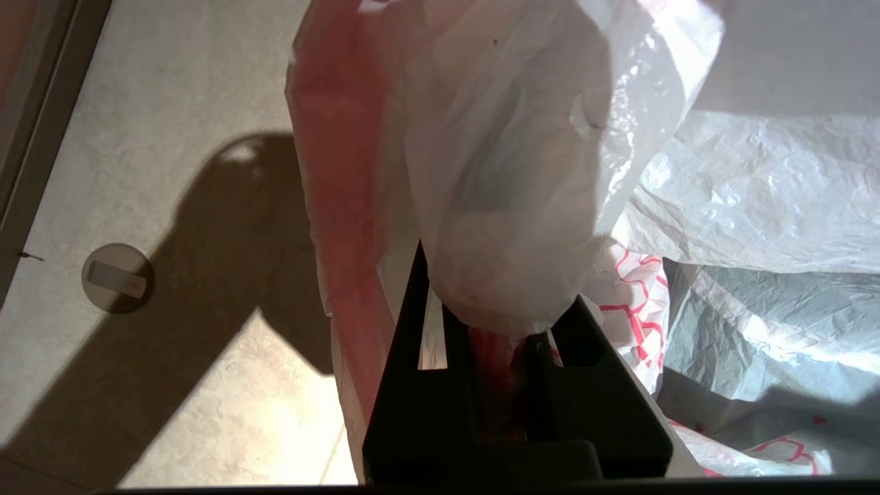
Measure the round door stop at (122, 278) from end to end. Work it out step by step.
True size: about 6.3 cm
Opposite edges: (82, 278), (153, 278)
Size in pixels = 153 - 82 = 71 px
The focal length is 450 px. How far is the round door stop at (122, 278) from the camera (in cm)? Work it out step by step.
Depth = focal length * true size / size in pixels = 450 * 6.3 / 71 = 39.9 cm
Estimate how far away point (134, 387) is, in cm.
39.6
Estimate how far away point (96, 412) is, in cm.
39.7
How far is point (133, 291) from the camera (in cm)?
39.3
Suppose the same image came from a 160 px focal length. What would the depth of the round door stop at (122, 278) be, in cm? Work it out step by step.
Depth = focal length * true size / size in pixels = 160 * 6.3 / 71 = 14.2 cm
